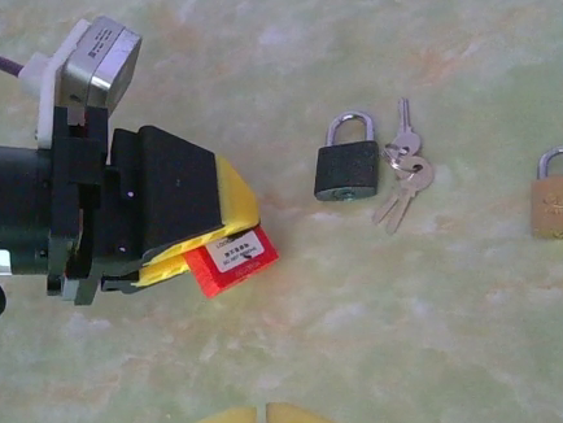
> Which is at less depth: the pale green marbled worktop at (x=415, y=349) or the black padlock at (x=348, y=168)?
the pale green marbled worktop
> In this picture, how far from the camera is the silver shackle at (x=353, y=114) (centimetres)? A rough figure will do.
28 cm
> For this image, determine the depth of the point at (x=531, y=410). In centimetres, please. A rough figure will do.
19 cm
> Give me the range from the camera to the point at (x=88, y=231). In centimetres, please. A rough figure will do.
20 cm
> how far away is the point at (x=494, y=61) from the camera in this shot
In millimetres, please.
269 mm
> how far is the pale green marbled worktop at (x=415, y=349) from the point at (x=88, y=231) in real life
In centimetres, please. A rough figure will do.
15 cm
